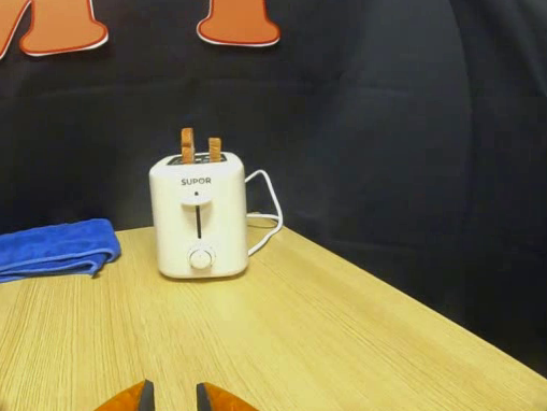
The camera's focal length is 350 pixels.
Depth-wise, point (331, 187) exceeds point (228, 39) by 201 mm.
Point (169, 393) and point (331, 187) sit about 678 mm from each other.
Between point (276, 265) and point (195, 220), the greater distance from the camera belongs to point (276, 265).
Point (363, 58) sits 748 mm from the camera.
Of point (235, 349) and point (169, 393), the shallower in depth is point (169, 393).
